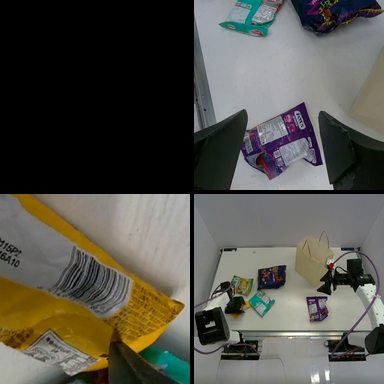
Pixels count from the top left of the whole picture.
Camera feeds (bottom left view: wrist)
**Question:** how far point 49,352 from point 10,356
Answer in cm. Number only.
**Answer:** 3.7

**Question:** Check whether the distance from the camera to point 152,204 exceeds 6.7 centimetres. True or false?
**Answer:** True

**Question:** depth check: point 10,356 vs point 49,352, which is farther
**Answer:** point 10,356

